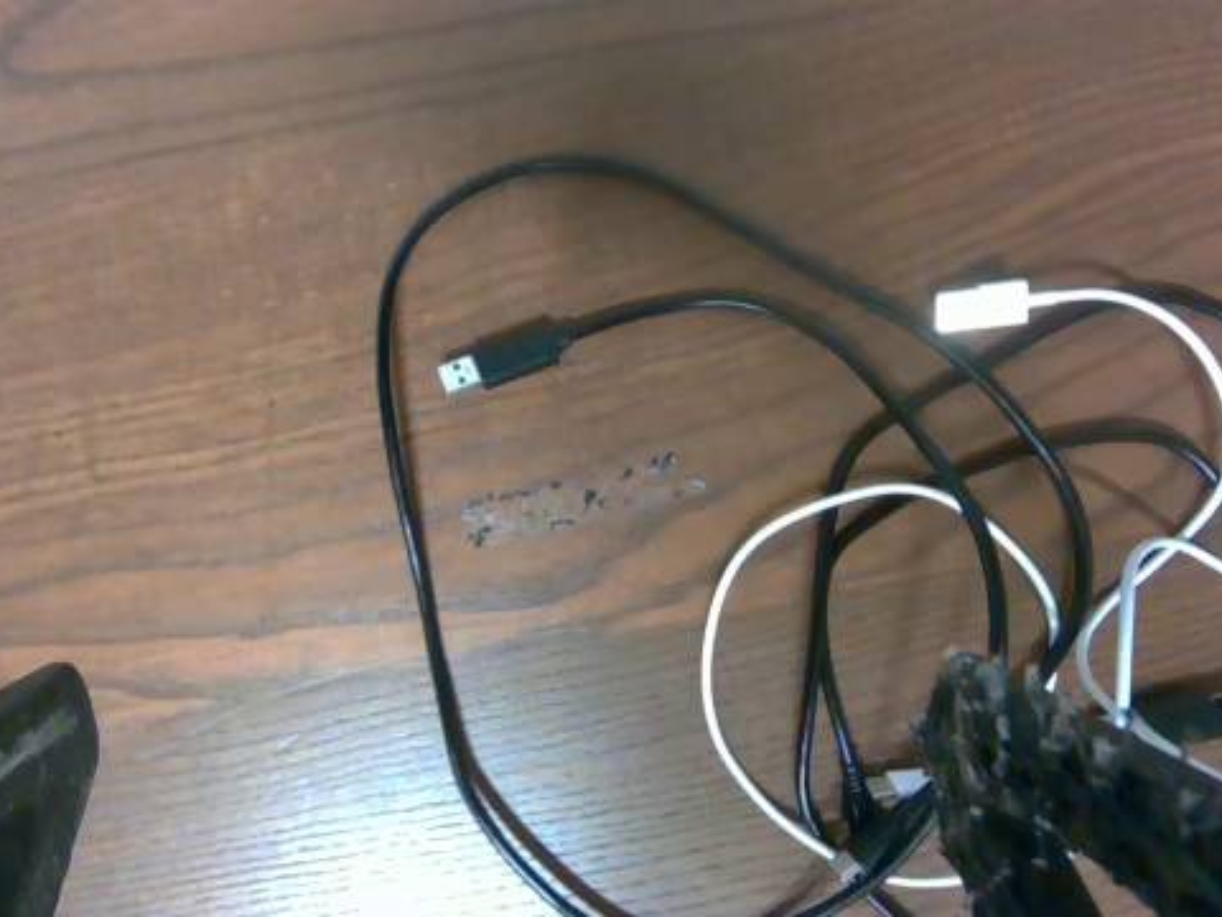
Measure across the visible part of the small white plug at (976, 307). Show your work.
Actual size ~ 3.0 cm
Endpoints: (936, 313), (1032, 300)
Apparent size = sqrt((1032 - 936)**2 + (313 - 300)**2) = 97 px
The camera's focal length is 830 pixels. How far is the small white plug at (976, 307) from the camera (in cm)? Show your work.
Depth = focal length * actual size / apparent size = 830 * 3.0 / 97 = 25.7 cm
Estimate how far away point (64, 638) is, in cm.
29.4
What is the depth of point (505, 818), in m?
0.276
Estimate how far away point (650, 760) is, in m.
0.272
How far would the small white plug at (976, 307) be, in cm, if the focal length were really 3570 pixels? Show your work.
Depth = focal length * actual size / apparent size = 3570 * 3.0 / 97 = 110.4 cm
